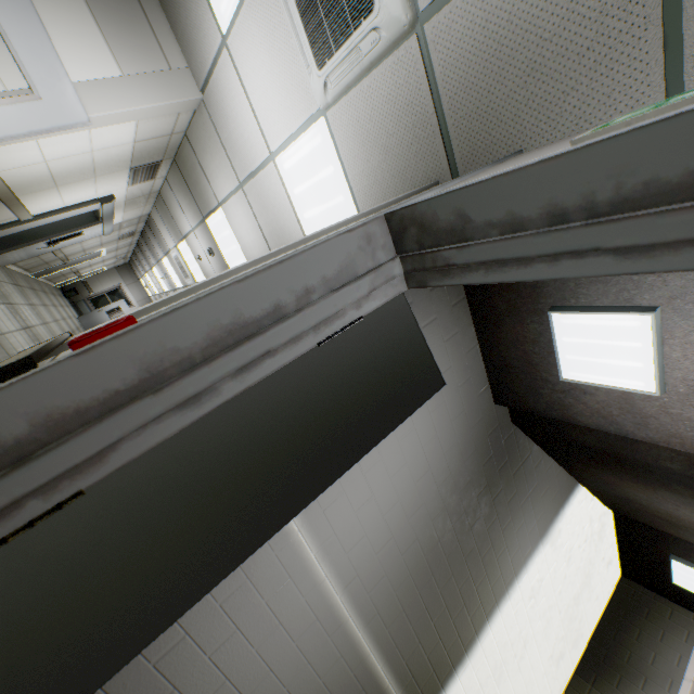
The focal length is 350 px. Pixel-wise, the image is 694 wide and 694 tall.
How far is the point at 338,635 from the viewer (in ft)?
7.22

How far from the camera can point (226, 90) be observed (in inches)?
139

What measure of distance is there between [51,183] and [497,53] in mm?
5649

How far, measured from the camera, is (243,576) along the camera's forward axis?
5.90 ft

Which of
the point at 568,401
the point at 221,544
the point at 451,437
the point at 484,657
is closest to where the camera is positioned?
the point at 221,544

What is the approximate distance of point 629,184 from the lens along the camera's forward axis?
60cm

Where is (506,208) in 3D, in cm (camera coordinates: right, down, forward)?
(36, -31, 78)

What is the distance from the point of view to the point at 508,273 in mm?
852

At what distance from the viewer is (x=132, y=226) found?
9656 mm

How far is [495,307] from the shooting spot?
245 cm

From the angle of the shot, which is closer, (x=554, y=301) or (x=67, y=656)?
(x=67, y=656)

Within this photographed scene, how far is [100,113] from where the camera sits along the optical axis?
3457 millimetres

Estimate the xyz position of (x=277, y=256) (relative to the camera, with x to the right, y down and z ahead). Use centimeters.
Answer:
(-33, -43, 166)

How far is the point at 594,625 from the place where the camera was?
4.82 metres

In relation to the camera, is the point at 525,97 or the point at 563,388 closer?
the point at 525,97

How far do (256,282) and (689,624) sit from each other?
23.1ft

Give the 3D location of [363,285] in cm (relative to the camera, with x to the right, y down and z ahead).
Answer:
(5, -18, 101)

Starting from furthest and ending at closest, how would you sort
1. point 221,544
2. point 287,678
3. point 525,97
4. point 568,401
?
point 568,401 > point 287,678 > point 525,97 > point 221,544

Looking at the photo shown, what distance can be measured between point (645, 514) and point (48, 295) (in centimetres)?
1602

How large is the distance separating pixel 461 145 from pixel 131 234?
38.6ft

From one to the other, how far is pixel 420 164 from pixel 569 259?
183 centimetres

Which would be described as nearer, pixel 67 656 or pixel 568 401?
pixel 67 656

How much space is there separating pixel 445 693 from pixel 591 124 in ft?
13.6
